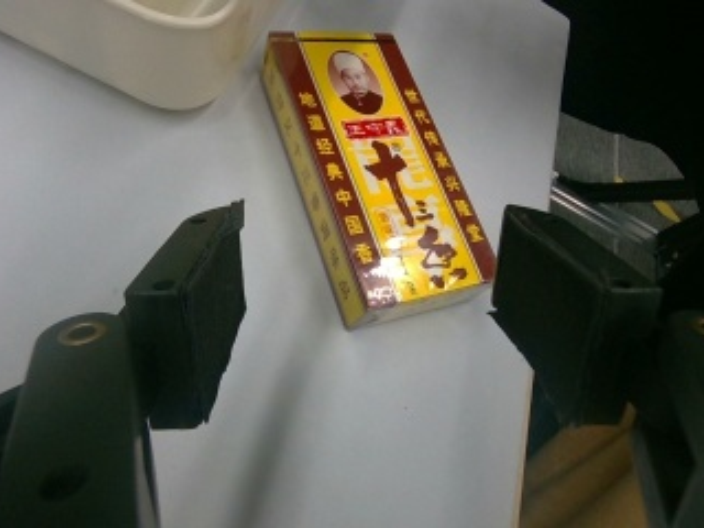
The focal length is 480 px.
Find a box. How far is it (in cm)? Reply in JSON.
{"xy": [403, 245], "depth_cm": 16.8}
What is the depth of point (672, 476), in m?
0.07
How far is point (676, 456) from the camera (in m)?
0.07
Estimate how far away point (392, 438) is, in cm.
16.2
